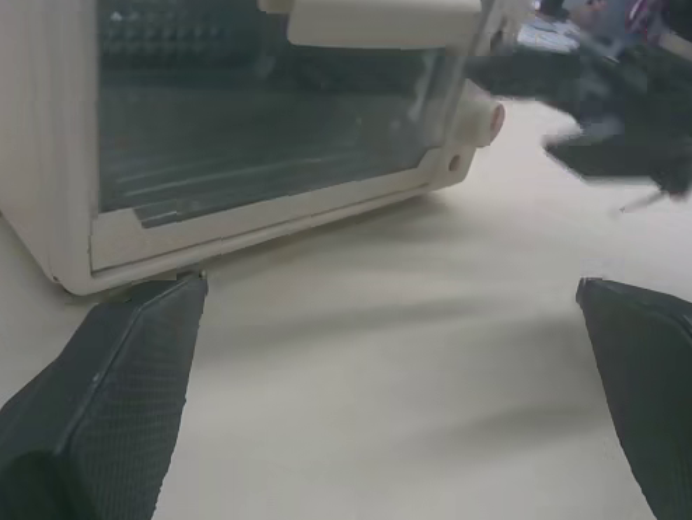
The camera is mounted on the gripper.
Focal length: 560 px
1. How far do you reckon pixel (x=129, y=234) is from pixel (x=70, y=125) in inches?
2.3 inches
2. How far do you reckon pixel (x=663, y=46) is from pixel (x=84, y=258) in inches?
11.4 inches
3. How far do you reckon pixel (x=83, y=255) is from pixel (x=262, y=6) in inches?
5.0 inches
